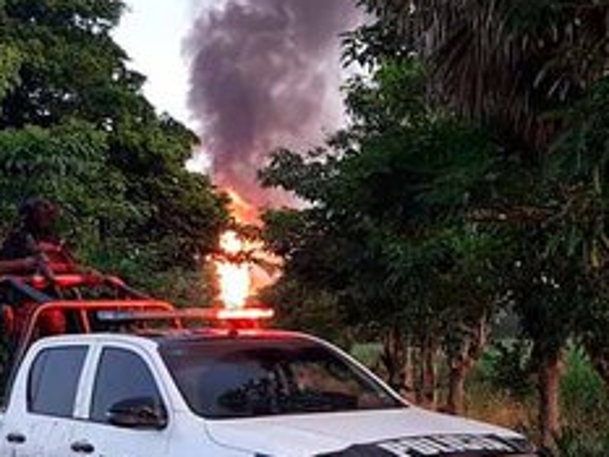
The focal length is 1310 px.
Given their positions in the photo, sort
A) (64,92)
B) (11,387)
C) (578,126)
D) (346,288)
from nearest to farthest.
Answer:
1. (578,126)
2. (11,387)
3. (346,288)
4. (64,92)

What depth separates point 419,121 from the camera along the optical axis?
1432cm

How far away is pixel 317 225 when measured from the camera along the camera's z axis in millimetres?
19504

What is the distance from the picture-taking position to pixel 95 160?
750 inches

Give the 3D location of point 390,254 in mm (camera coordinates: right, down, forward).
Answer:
(895, 280, 13798)

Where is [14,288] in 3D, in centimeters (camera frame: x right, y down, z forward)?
(-232, 48, 1034)

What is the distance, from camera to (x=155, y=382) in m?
7.47

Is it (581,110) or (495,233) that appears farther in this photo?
(495,233)

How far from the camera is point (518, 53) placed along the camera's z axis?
1127 cm

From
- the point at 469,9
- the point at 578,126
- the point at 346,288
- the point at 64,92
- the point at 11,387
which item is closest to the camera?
the point at 578,126

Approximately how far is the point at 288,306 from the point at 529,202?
1732 centimetres

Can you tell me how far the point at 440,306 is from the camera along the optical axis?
14.5 meters

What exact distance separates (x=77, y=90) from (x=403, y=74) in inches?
414

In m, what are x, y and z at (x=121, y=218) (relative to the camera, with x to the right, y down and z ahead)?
(-2.87, -0.16, 20.44)

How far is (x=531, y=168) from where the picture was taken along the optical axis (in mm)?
11803

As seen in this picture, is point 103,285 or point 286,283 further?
point 286,283

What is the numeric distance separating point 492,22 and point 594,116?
400cm

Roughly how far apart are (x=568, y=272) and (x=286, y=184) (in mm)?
9638

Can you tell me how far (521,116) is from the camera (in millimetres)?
11750

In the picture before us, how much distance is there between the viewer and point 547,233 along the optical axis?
11.4 m

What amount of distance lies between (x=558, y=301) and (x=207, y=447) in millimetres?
6251

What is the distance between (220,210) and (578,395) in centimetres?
848

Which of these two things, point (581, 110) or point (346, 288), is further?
point (346, 288)
